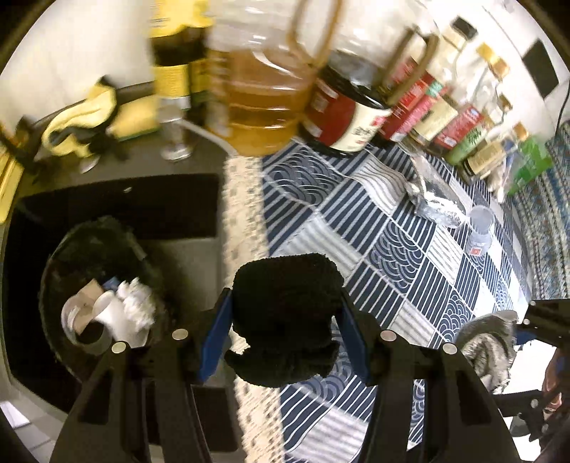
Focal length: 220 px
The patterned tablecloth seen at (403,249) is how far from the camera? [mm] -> Around 248 mm.
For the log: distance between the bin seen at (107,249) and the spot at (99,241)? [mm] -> Around 22 mm.
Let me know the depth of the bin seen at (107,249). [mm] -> Around 267 mm.
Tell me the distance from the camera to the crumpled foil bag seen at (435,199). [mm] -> Around 230 mm.
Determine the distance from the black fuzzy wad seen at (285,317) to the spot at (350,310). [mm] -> Around 31 mm.
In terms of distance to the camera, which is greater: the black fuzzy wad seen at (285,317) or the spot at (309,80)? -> The spot at (309,80).
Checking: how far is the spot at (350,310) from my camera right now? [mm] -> Around 95 mm.
